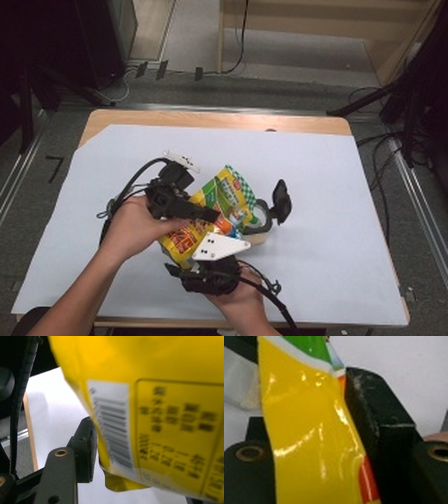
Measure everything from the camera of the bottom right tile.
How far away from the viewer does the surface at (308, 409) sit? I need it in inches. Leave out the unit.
2.9
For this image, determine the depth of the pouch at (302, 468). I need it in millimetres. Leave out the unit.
69
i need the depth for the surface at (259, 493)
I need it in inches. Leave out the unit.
2.6
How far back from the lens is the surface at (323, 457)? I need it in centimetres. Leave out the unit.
7.1
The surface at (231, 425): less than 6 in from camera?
no
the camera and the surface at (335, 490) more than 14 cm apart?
no
